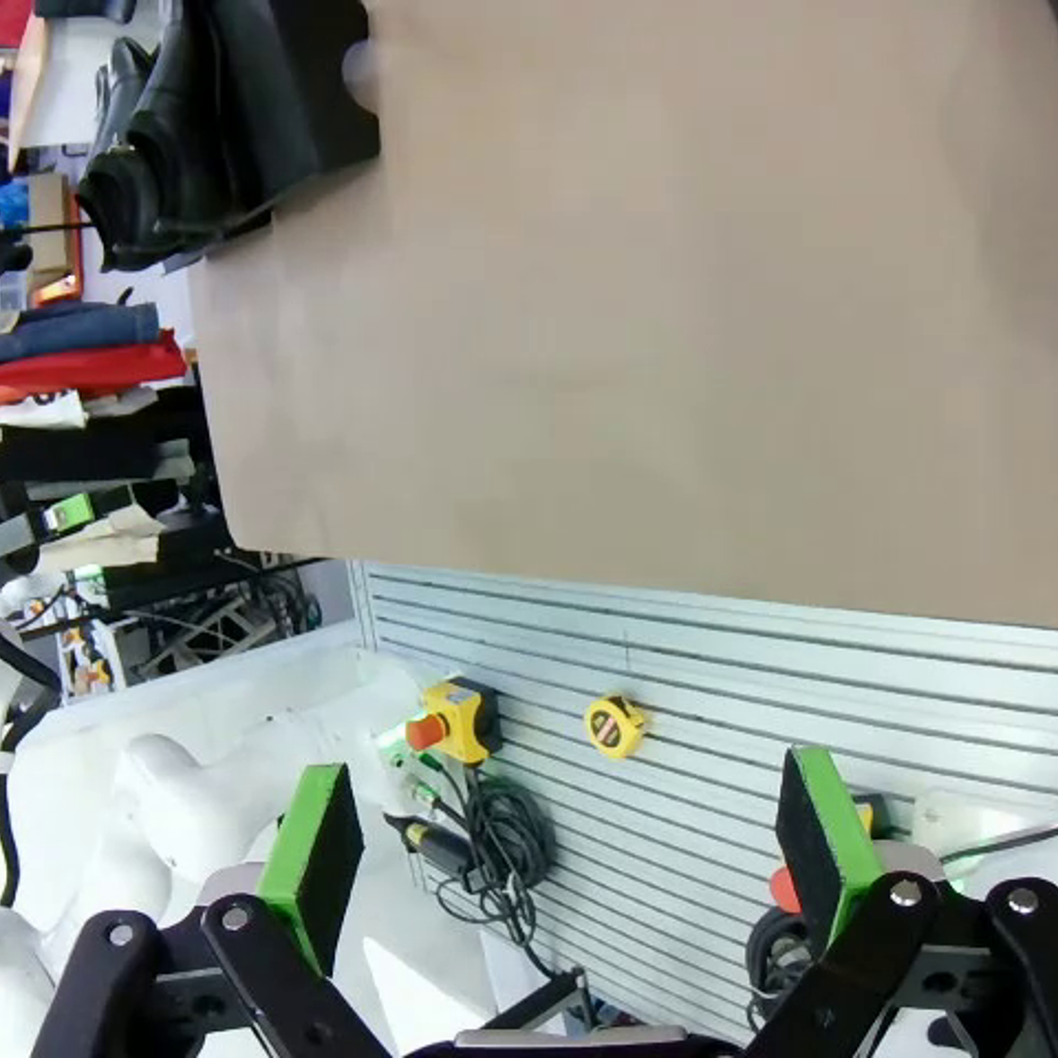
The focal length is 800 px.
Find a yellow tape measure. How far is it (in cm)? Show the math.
Position in the image: (611, 717)
Endpoints: (592, 703), (634, 745)
Size in the image = sqrt((634 - 592)^2 + (745 - 703)^2) = 59 px
Real size ≈ 5.9 cm
Depth = focal length * real size / size in the image = 800 * 5.9 / 59 = 80.0 cm
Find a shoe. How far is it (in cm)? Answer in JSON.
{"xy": [175, 122], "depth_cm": 59.5}
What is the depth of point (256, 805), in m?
0.844
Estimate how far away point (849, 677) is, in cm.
57.8
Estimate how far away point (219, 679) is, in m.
2.003
